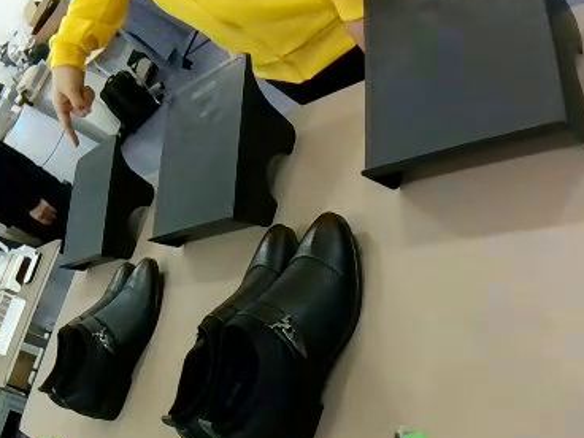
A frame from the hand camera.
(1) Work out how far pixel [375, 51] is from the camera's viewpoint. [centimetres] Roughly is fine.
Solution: 59 centimetres
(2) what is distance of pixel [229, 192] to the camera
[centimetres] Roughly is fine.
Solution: 73 centimetres
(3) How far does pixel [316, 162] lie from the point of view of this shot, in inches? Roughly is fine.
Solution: 29 inches
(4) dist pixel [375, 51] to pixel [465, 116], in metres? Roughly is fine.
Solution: 0.15 metres
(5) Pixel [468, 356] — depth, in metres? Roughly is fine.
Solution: 0.45 metres
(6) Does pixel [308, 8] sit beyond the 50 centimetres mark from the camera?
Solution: yes
